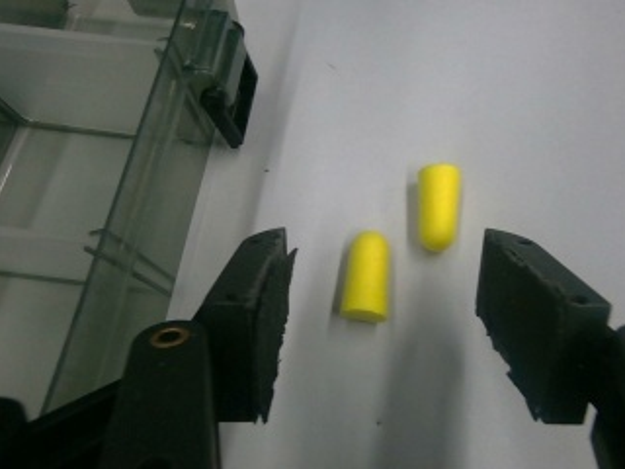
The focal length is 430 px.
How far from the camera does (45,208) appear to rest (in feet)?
0.445

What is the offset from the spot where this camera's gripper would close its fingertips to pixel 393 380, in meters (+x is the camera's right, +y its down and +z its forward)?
(0.003, 0.032, 0.001)

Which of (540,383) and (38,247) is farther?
(38,247)

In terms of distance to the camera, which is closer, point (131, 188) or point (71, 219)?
point (131, 188)

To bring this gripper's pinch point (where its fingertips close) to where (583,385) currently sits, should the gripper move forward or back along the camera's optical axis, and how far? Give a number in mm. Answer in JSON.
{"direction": "back", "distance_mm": 47}

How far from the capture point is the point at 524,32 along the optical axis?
0.494ft

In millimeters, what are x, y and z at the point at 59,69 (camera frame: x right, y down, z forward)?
(-65, -43, 115)

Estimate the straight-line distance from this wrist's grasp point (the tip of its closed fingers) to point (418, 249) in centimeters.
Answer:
1.8

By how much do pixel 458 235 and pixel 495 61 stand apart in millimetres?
69

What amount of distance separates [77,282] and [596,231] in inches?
6.10

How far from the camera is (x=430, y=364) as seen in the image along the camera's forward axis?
0.114 meters

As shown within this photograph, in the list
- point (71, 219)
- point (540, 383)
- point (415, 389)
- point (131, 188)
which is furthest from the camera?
point (71, 219)

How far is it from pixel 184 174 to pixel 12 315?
0.062 meters

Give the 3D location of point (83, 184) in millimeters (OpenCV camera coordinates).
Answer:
(-71, -16, 138)

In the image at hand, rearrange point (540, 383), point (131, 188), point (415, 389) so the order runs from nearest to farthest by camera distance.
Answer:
1. point (540, 383)
2. point (131, 188)
3. point (415, 389)

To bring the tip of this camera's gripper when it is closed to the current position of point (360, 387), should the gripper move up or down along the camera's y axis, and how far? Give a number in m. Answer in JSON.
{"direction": "down", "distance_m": 0.034}

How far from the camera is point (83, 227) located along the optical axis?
133 mm

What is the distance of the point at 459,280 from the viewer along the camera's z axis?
121 millimetres

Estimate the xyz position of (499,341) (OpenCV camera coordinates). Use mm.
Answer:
(38, 22, 84)

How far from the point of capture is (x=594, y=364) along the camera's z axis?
2.54 inches

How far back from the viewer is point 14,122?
142 millimetres

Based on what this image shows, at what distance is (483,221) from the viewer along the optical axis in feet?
0.416

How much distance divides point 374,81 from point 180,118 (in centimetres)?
7.1

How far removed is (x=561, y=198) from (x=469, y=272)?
40 mm

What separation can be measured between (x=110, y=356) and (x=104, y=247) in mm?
22

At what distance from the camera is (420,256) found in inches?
4.89

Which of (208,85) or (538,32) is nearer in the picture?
(208,85)
